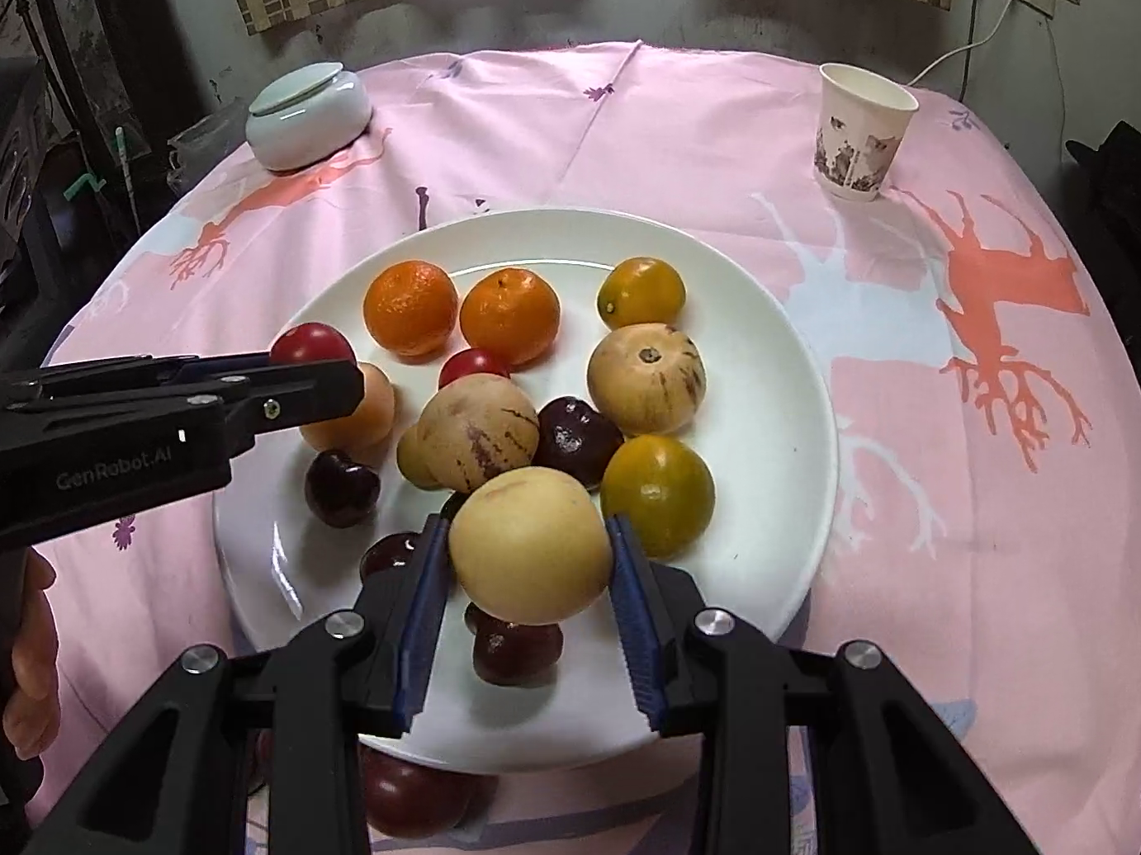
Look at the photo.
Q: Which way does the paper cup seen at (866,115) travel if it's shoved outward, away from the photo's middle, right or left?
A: right
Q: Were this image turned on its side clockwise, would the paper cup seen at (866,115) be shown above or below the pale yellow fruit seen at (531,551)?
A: below
